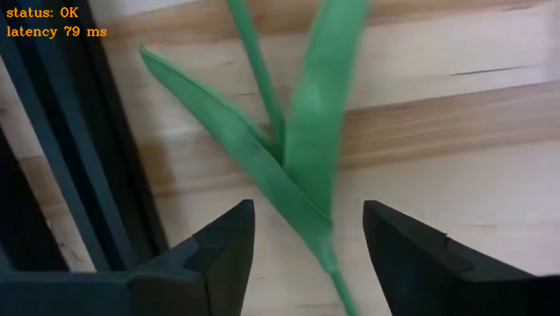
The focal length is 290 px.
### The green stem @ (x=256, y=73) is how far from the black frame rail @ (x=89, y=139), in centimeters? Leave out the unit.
6.1

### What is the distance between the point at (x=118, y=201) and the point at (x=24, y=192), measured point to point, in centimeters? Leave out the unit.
4.9

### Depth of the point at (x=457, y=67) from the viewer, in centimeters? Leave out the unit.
9.7

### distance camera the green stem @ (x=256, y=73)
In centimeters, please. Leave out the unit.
10.4

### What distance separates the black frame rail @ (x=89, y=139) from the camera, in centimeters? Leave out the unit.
9.9

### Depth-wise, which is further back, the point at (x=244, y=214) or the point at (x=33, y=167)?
point at (x=33, y=167)

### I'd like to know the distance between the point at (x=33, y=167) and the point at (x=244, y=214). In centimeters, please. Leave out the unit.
9.6

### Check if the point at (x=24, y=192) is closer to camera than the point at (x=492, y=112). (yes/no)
No.

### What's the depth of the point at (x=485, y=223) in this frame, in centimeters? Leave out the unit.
11.3

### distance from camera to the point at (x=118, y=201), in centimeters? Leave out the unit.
10.7

